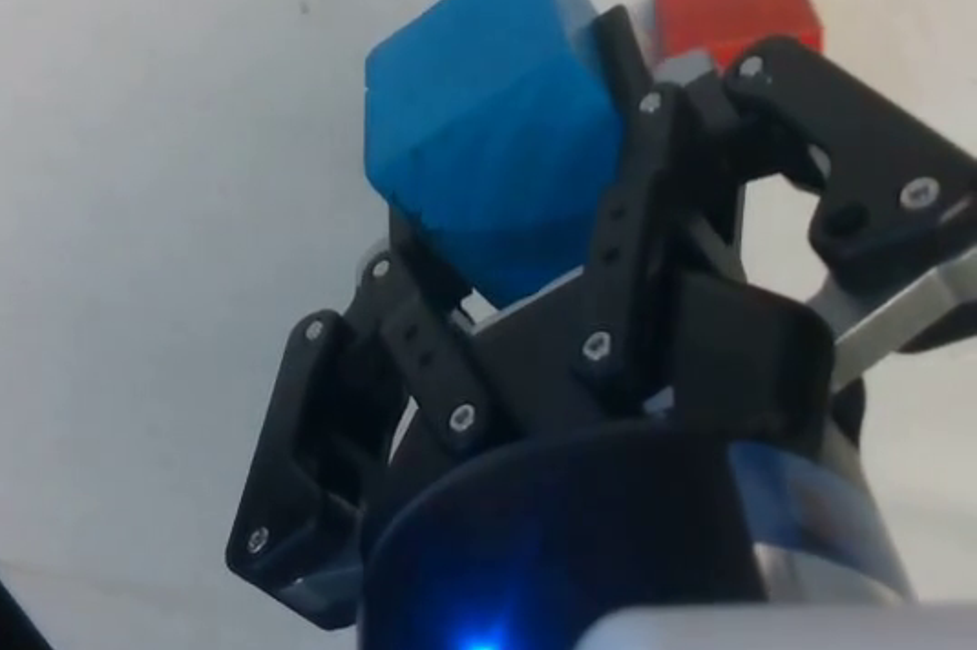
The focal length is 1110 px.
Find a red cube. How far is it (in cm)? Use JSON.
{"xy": [735, 15], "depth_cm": 38.3}
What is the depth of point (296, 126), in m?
0.456
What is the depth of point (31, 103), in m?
0.460
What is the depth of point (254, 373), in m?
0.544
